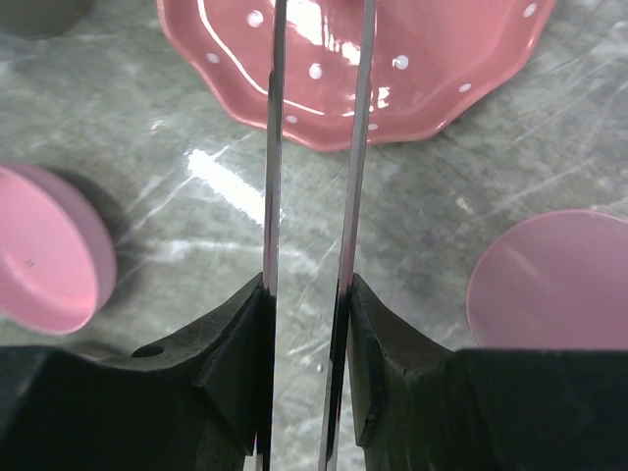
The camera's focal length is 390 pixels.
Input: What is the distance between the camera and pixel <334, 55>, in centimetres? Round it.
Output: 20cm
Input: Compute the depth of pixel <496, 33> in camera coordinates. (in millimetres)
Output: 181mm
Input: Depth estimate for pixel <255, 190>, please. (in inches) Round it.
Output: 9in
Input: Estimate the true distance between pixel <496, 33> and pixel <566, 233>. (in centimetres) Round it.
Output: 11cm
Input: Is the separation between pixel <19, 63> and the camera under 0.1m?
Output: no
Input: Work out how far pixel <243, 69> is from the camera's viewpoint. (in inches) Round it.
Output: 8in
